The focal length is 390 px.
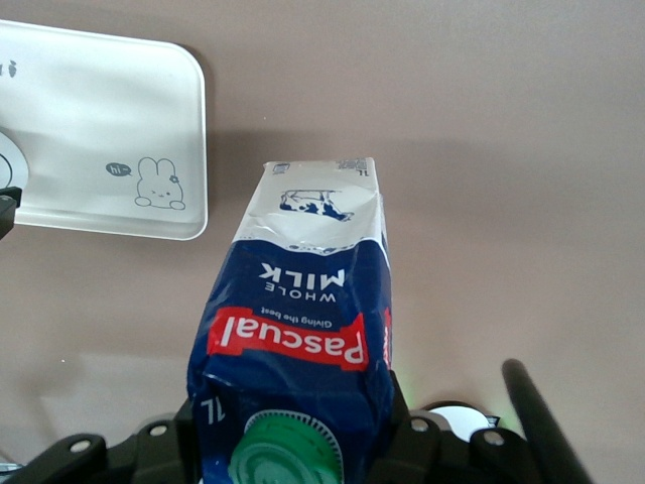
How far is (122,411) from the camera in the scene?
67.9 cm

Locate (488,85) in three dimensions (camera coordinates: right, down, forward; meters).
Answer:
(0.169, -0.164, 0.400)

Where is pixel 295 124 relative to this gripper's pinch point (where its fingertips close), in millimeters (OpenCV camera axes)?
(-21, -189, 258)

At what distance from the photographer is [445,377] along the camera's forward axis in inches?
24.70

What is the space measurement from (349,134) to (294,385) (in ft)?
1.168

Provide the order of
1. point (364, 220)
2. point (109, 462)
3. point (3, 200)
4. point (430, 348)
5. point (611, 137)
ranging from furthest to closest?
1. point (430, 348)
2. point (611, 137)
3. point (3, 200)
4. point (364, 220)
5. point (109, 462)

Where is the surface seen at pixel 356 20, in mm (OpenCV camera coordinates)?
(30, -213, 371)

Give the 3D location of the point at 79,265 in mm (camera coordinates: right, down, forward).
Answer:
(-329, 30, 518)

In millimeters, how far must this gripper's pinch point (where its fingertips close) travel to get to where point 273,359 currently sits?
53

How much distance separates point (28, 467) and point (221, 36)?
383 millimetres

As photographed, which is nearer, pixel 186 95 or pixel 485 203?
pixel 186 95

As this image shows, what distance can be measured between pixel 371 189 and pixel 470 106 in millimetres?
262

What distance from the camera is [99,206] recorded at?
18.37 inches

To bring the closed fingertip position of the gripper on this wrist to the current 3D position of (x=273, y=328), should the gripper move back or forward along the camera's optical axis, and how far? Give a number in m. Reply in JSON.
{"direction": "back", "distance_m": 0.036}

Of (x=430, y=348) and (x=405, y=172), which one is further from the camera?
(x=430, y=348)

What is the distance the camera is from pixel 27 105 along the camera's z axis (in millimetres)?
404

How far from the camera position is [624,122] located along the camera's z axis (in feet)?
1.375

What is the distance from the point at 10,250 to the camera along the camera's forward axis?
50.4cm

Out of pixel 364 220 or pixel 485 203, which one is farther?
pixel 485 203

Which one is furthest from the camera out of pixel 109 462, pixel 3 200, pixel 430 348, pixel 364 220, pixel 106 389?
pixel 106 389

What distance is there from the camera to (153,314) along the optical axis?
0.560m

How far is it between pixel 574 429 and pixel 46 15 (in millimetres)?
964

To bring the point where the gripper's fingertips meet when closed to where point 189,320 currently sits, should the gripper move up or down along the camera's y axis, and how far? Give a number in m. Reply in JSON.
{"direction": "down", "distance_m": 0.052}

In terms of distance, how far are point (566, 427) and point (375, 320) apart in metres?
0.767

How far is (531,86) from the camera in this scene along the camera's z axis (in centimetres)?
40.1

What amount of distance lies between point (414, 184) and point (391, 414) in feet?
1.210

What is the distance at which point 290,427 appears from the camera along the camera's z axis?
0.108m
